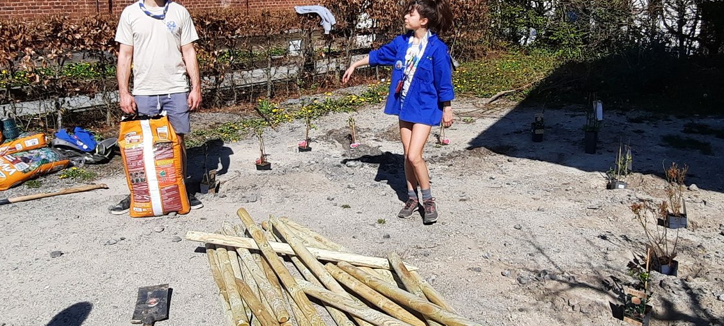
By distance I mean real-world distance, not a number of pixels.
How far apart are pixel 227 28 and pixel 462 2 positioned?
6.58m

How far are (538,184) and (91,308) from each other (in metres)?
4.18

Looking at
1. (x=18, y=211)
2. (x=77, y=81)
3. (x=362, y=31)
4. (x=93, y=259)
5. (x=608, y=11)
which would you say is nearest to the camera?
(x=93, y=259)

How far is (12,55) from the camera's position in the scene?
7444 millimetres

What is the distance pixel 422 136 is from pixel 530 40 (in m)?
11.8

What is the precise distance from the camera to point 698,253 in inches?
193

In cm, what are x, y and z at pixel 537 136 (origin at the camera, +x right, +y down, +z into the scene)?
(211, -35, 826)

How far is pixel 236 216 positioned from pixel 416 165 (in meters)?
1.54

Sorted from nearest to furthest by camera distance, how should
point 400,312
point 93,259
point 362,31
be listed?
point 400,312 < point 93,259 < point 362,31

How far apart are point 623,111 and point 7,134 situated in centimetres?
819

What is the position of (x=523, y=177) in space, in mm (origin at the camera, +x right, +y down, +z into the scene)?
(1589, 122, 6802)

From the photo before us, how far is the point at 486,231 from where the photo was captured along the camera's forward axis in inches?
209

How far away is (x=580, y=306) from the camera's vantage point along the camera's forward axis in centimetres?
411

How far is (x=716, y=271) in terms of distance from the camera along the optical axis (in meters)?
4.60

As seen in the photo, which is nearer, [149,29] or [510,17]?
[149,29]

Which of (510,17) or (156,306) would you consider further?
(510,17)

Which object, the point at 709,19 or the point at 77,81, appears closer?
the point at 77,81

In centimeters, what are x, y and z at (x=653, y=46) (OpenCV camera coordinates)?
(544, -221, 1271)

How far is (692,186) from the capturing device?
6.51 metres

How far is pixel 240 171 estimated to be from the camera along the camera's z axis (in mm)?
6947

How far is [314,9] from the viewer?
36.4 feet

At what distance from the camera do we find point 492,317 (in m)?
3.98

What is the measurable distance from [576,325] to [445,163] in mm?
3559
